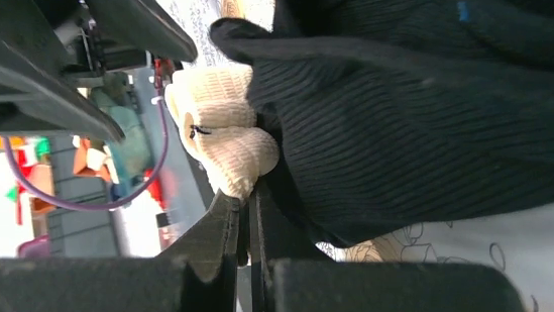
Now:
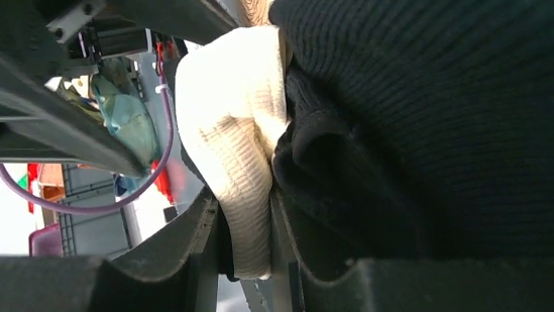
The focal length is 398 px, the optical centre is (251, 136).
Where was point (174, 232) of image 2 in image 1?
on the gripper
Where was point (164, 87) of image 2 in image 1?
[160, 98]
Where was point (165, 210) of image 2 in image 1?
[158, 216]
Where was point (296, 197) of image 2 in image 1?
moved
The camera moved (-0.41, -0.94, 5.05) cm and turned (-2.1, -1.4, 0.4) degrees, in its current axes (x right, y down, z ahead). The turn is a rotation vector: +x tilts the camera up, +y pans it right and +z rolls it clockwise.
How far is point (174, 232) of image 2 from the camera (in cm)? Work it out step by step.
Same point in image 1: it moves with the camera, so can't triangulate
Estimated depth ≈ 9.2 cm
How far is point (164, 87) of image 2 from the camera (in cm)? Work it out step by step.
Same point in image 1: (160, 98)
Lens distortion: small
Corrected for the turn = (160, 98) rotated by (2.1, 1.4, -0.4) degrees = (170, 84)
Disparity in x = 170 - 164 = 6 px, too small to triangulate
Estimated depth ≈ 46.9 cm
